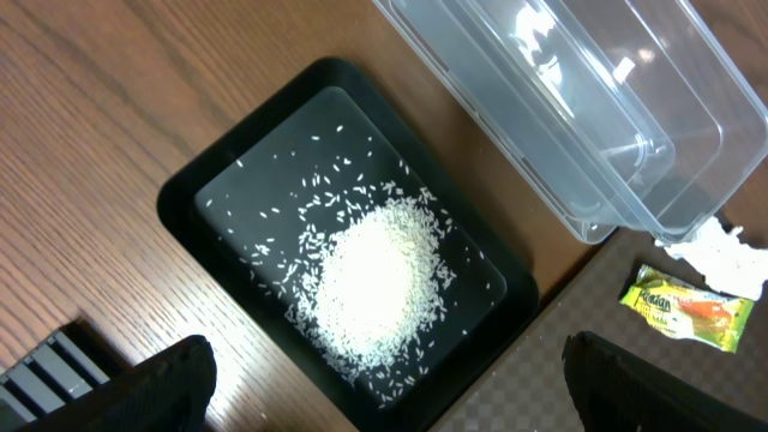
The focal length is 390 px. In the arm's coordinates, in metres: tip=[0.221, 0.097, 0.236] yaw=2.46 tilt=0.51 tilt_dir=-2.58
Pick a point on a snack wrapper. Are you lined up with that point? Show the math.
Snack wrapper: pixel (700, 316)
Spot straight below the gripper: (334, 264)
Offset right in the image ≈ 0.356 m
Offset up in the image ≈ -0.053 m
Image right, in the arm's axes = (cos(yaw), sin(yaw)) = (cos(2.46), sin(2.46)) = (-0.777, 0.630)
Image up, in the arm's axes = (-sin(yaw), cos(yaw)) = (-0.630, -0.777)
Move = offset right · image right + offset up · image up = 0.356 · (-0.777, 0.630) + (-0.053) · (-0.630, -0.777) = (-0.243, 0.265) m
Goal = tip + move = (0.221, 0.097) + (-0.243, 0.265) = (-0.022, 0.362) m
Distance to move = √((-0.243)² + 0.265²) = 0.360 m
Lined up (within 0.02 m)? 0.360 ≥ 0.02, so no
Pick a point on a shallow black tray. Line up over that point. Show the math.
Shallow black tray: pixel (244, 175)
Spot straight below the gripper: (334, 264)
Offset right in the image ≈ -0.075 m
Offset up in the image ≈ 0.074 m
Image right, in the arm's axes = (cos(yaw), sin(yaw)) = (cos(2.46), sin(2.46)) = (-0.777, 0.630)
Image up, in the arm's axes = (-sin(yaw), cos(yaw)) = (-0.630, -0.777)
Move = offset right · image right + offset up · image up = -0.075 · (-0.777, 0.630) + 0.074 · (-0.630, -0.777) = (0.012, -0.105) m
Goal = tip + move = (0.221, 0.097) + (0.012, -0.105) = (0.233, -0.008) m
Distance to move = √(0.012² + (-0.105)²) = 0.106 m
Already lined up (within 0.02 m)? 0.106 ≥ 0.02, so no
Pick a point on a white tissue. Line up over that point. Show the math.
White tissue: pixel (732, 264)
Spot straight below the gripper: (334, 264)
Offset right in the image ≈ 0.390 m
Offset up in the image ≈ -0.003 m
Image right, in the arm's axes = (cos(yaw), sin(yaw)) = (cos(2.46), sin(2.46)) = (-0.777, 0.630)
Image up, in the arm's axes = (-sin(yaw), cos(yaw)) = (-0.630, -0.777)
Move = offset right · image right + offset up · image up = 0.390 · (-0.777, 0.630) + (-0.003) · (-0.630, -0.777) = (-0.301, 0.248) m
Goal = tip + move = (0.221, 0.097) + (-0.301, 0.248) = (-0.080, 0.345) m
Distance to move = √((-0.301)² + 0.248²) = 0.390 m
Already lined up (within 0.02 m)? 0.390 ≥ 0.02, so no
